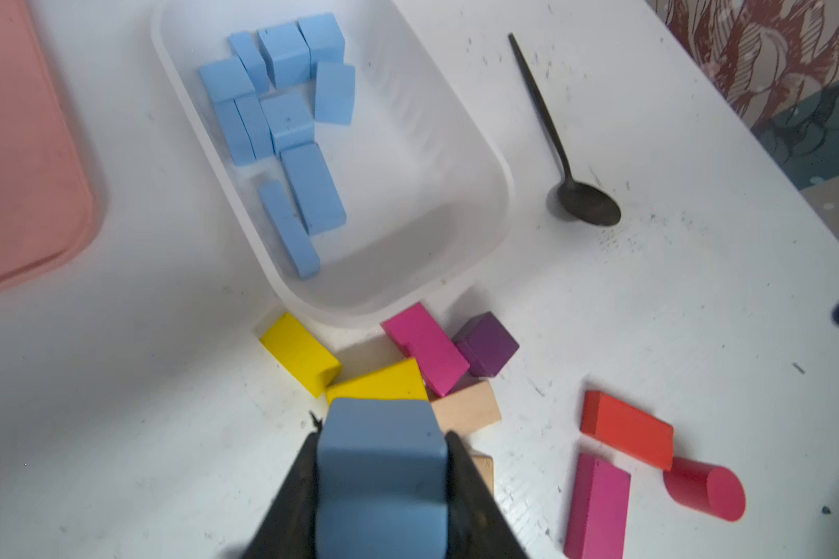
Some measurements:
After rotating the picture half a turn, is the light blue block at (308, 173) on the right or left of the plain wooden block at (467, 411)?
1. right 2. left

1. right

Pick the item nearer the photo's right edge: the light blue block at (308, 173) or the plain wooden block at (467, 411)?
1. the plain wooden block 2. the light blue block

1. the plain wooden block

